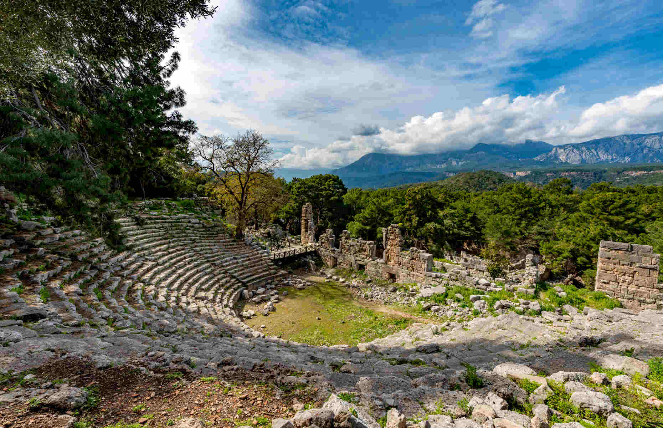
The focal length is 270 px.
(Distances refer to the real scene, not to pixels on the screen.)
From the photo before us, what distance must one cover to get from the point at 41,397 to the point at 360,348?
6659 millimetres

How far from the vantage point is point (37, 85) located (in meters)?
6.99

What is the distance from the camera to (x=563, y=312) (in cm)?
895

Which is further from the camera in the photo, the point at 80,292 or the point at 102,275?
the point at 102,275

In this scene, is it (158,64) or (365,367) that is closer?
(365,367)

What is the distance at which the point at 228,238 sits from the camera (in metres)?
18.9

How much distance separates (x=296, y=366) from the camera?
5.01 meters

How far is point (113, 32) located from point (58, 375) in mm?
8537

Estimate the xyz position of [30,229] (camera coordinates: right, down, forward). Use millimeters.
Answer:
(-10960, 565, 9938)

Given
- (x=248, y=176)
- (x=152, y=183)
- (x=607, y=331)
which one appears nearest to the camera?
(x=607, y=331)

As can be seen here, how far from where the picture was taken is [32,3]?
19.7 ft

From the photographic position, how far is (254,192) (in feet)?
67.2

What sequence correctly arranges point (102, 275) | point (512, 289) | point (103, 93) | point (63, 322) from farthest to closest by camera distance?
point (512, 289) → point (102, 275) → point (103, 93) → point (63, 322)

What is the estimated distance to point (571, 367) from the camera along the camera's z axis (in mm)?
4891

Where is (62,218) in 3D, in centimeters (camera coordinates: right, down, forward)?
(-671, 10, 681)

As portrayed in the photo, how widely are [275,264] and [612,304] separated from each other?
56.7ft

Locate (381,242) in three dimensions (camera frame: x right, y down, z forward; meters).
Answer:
(5.56, 3.21, 30.52)

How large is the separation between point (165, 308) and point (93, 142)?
18.6 ft

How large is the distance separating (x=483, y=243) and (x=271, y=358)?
103ft

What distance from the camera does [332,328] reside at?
11312 mm

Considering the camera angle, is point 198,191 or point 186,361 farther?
point 198,191

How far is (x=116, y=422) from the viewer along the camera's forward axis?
2.90 metres

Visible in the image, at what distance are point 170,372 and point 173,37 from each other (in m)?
8.88
